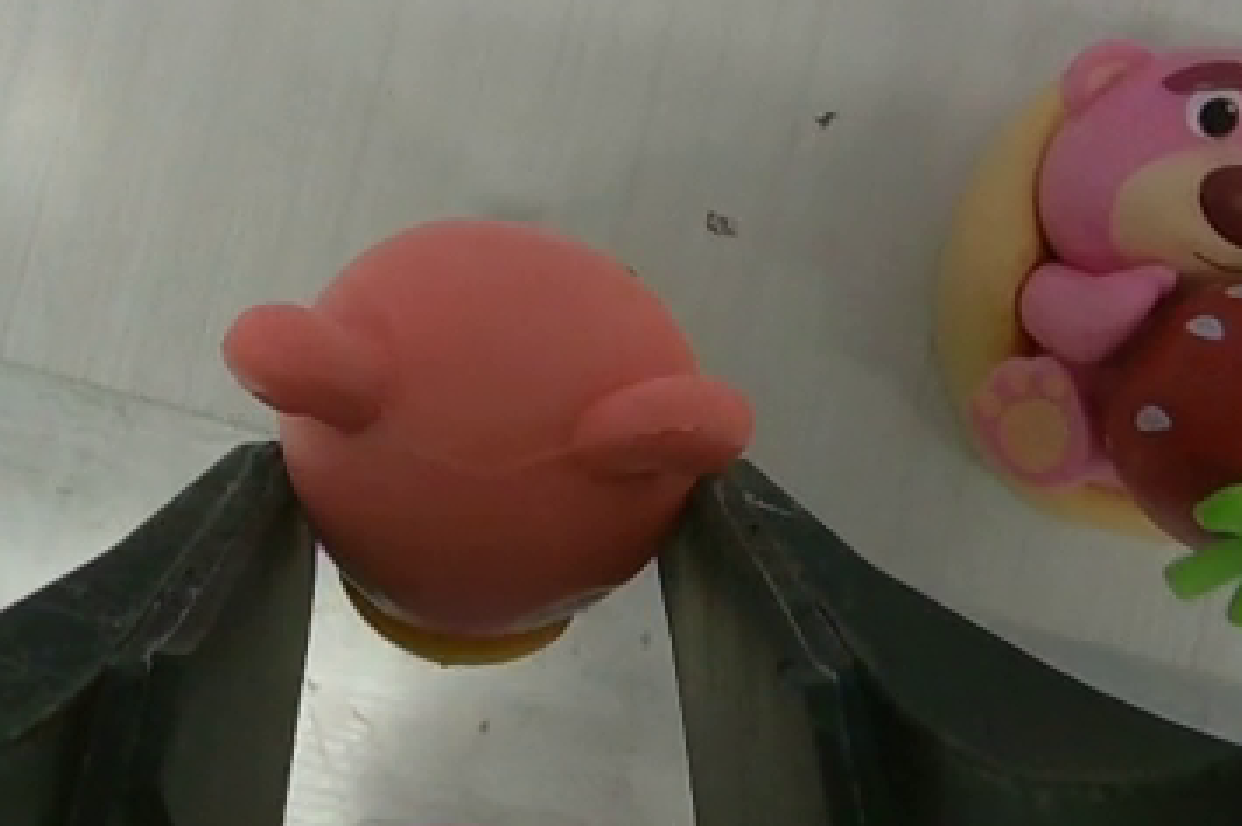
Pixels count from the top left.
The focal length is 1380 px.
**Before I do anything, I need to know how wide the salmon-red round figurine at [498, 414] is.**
About 1.4 inches across.

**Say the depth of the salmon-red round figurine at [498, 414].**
The salmon-red round figurine at [498, 414] sits about 4.6 inches away.

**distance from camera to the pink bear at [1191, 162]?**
6.0 inches, roughly.

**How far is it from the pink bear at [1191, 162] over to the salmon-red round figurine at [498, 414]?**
Approximately 3.4 inches.

